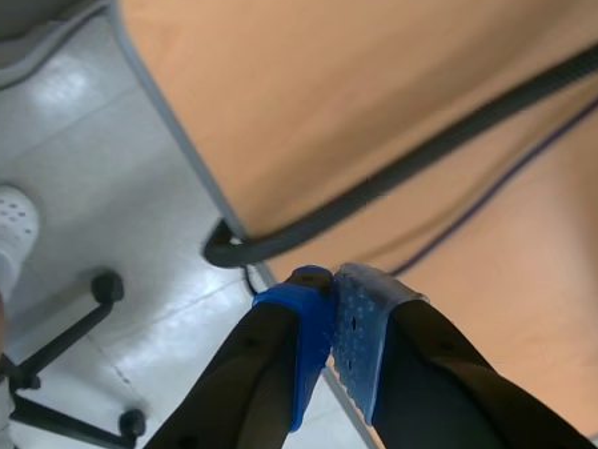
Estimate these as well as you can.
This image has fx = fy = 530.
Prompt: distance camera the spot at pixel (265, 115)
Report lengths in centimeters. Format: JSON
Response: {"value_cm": 29.8}

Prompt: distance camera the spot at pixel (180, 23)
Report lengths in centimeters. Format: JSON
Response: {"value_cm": 27.8}

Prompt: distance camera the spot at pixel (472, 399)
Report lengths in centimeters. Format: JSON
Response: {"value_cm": 7.4}

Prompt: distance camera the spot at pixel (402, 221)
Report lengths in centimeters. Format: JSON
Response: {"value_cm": 32.6}

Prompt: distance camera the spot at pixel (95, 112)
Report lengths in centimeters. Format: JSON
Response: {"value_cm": 100.6}

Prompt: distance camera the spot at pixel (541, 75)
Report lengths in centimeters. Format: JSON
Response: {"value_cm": 26.8}

